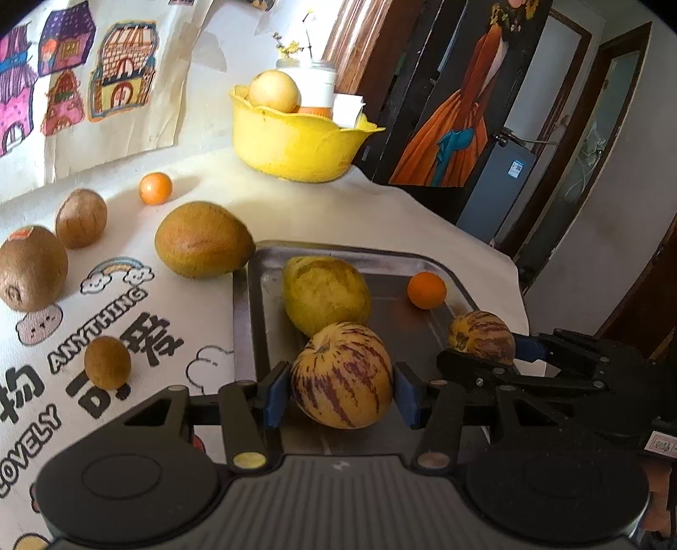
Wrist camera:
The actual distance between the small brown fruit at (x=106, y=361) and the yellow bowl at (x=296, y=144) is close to 0.299 m.
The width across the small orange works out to 0.035 m.
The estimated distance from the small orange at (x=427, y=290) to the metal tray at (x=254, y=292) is 0.136 m.
